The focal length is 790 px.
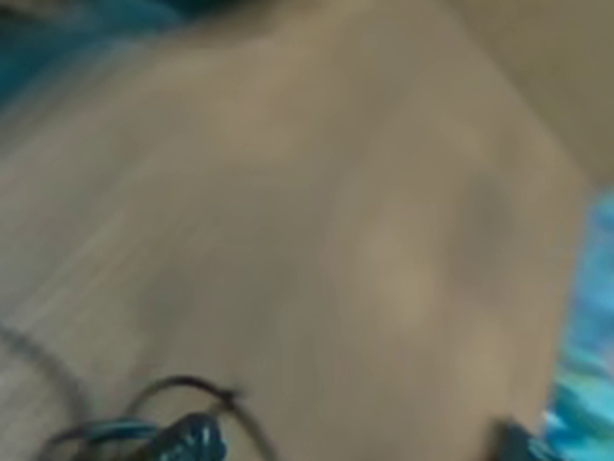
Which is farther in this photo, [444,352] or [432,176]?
[432,176]

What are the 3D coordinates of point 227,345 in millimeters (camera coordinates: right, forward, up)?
(-49, 553, -75)

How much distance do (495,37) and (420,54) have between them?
0.125 metres

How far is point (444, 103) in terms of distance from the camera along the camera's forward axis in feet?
2.657

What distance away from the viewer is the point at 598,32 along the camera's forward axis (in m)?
0.826

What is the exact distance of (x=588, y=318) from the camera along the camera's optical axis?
45.67 inches

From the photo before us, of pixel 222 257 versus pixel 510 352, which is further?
pixel 510 352

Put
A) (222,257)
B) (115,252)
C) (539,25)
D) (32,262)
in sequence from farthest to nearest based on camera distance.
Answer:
(539,25) > (222,257) > (115,252) > (32,262)

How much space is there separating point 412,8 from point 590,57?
211 millimetres

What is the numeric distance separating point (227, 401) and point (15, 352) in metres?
0.132

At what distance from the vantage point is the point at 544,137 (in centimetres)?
92.2

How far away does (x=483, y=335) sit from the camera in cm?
72.0

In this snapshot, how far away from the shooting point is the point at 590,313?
3.784ft

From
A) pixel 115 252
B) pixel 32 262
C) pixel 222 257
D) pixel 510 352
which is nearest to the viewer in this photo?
pixel 32 262

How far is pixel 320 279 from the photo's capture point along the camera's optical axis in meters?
0.623

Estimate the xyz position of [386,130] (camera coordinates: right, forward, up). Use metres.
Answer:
(0.075, 0.737, 0.093)

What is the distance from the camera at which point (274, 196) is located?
2.045 feet

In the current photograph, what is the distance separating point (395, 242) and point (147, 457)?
2.005ft

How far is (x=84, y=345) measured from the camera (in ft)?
1.623

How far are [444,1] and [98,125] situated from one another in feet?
1.568

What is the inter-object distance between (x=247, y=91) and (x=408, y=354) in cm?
24.8

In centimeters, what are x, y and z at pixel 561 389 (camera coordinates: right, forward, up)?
(42.8, 130.0, -26.9)
